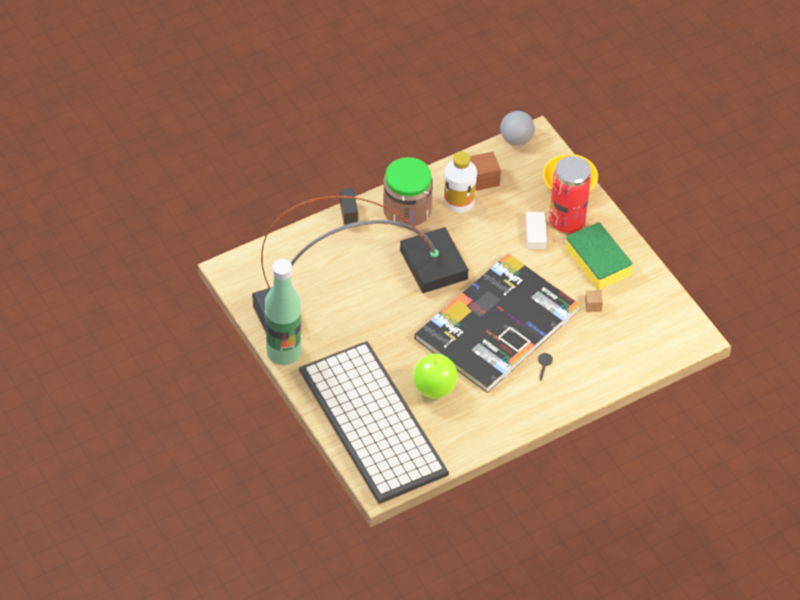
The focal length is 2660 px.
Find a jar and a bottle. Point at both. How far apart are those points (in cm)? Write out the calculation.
Jar: at (408, 191), depth ≈ 463.1 cm
Bottle: at (460, 183), depth ≈ 466.8 cm
Gap in the image plane ≈ 9.3 cm
Depth gap = 466.8 − 463.1 = 3.7 cm
Distance = √(gap in the image plane² + depth gap²) = √(9.3² + 3.7²) = 10.0 cm
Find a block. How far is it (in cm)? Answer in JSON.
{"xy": [536, 231], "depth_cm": 468.0}
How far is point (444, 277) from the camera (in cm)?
460.2
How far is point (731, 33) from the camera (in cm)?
631.2
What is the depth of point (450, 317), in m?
4.57
